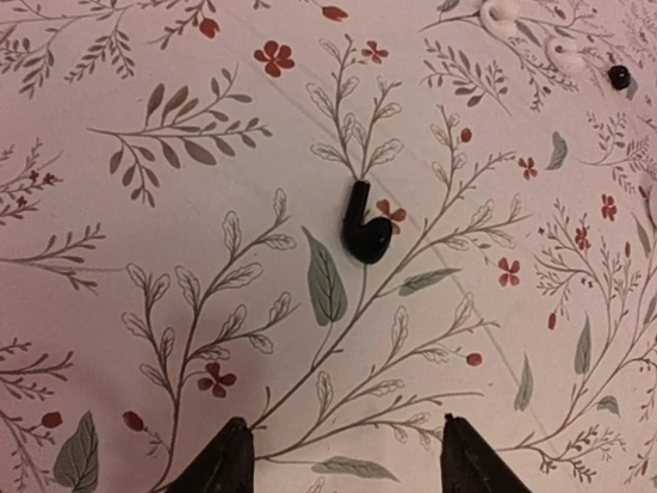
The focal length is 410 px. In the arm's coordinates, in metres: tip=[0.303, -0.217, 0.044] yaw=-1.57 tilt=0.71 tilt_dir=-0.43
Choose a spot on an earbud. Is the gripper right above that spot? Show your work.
Earbud: at (367, 241)
Going straight down, the gripper lands at: (307, 401)
Offset right in the image ≈ 0.019 m
Offset up in the image ≈ 0.056 m
Image right, in the arm's axes = (cos(yaw), sin(yaw)) = (cos(-1.57), sin(-1.57)) = (0.001, -1.000)
Image up, in the arm's axes = (-sin(yaw), cos(yaw)) = (1.000, 0.001)
Move = offset right × image right + offset up × image up = 0.019 × (0.001, -1.000) + 0.056 × (1.000, 0.001) = (0.056, -0.019) m
Goal = tip + move = (0.303, -0.217) + (0.056, -0.019) = (0.359, -0.236) m
Length of the move = √(0.056² + (-0.019)²) = 0.059 m
Lined up (within 0.02 m)? 0.059 ≥ 0.02, so no
